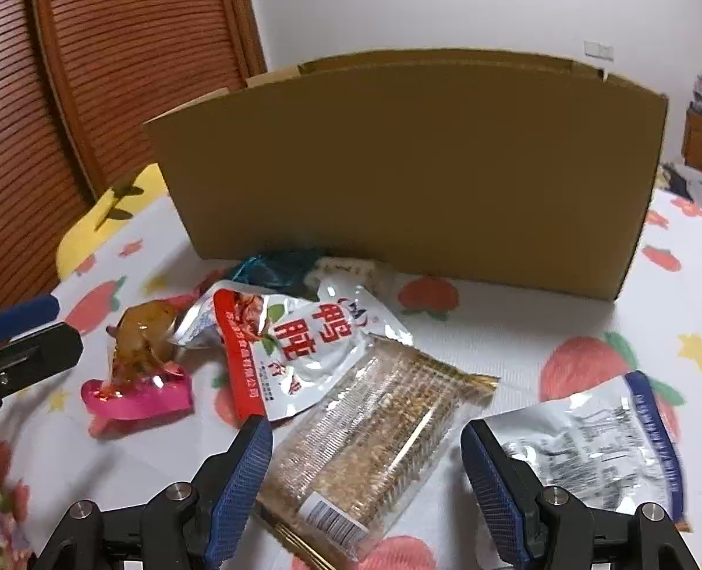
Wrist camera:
The surface at (276, 181) and the red-and-white pouch at pixel (294, 351): distance? Tell me briefly. That's roughly 10.1 cm.
Find the distance between the silver pouch at pixel (598, 450) and the camera. Tell me briefly. 8.9 cm.
What depth would a depth sensor at the camera report for the surface at (130, 79)? Tell me briefly. It's 70.0 cm away.
Depth to the red-and-white pouch at pixel (294, 351), please. Tell me briefly. Its depth is about 16.3 cm.
Measure how far the surface at (502, 467) and the silver pouch at pixel (598, 450) are from each other. Tell me briefly. Around 4.5 cm, point to point.
